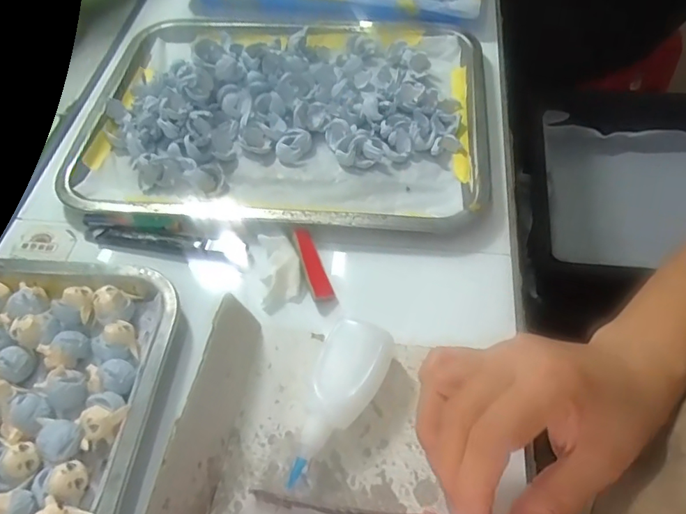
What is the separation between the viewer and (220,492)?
30.0 cm

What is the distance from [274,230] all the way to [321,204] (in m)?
0.046

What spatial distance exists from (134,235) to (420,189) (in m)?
0.231

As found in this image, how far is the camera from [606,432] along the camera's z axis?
0.225 metres

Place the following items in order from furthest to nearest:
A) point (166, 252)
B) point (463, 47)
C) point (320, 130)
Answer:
1. point (463, 47)
2. point (320, 130)
3. point (166, 252)

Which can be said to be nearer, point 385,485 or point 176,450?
point 176,450

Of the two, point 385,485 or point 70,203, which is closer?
point 385,485

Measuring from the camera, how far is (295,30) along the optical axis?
21.11 inches

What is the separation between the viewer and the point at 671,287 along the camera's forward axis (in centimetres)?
28.4

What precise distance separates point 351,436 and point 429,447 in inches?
3.53

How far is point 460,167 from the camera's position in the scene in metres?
0.435

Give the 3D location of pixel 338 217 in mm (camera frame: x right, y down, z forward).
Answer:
(-3, -30, 396)

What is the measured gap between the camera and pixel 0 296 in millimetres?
373

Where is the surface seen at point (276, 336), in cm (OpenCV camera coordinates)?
(-4.5, 5.5, 35.8)

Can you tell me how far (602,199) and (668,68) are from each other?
465 mm

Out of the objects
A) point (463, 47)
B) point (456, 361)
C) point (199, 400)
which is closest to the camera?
point (456, 361)

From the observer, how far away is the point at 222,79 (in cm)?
47.1

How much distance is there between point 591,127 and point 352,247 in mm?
536

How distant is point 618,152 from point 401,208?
0.517 m

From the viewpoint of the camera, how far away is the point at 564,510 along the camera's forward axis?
220 mm

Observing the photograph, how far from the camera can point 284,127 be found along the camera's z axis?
18.11 inches

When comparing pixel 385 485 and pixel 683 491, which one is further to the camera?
pixel 385 485

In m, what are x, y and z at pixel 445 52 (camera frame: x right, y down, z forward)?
(0.102, -0.204, 0.524)
